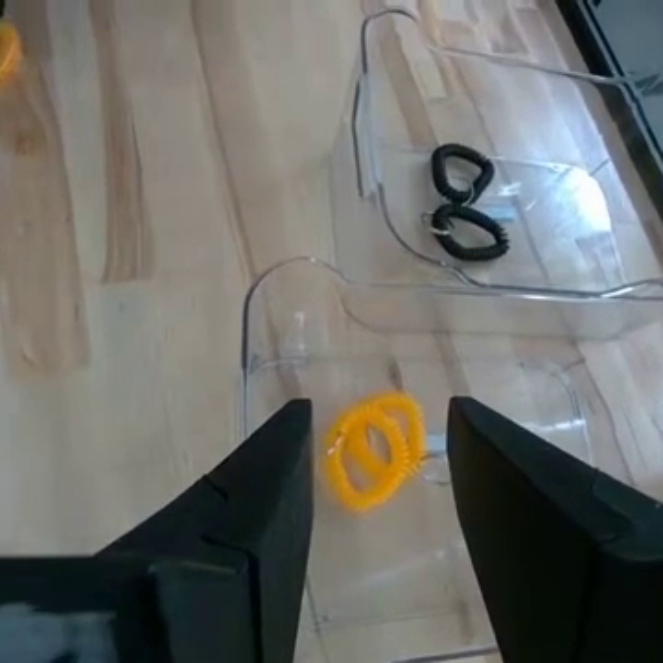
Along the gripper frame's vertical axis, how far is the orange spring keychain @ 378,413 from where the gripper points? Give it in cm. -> 11.0 cm down.
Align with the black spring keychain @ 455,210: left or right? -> Right.
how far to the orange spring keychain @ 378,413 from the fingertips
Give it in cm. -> Roughly 23.3 cm.
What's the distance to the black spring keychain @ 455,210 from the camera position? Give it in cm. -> Roughly 42.3 cm.
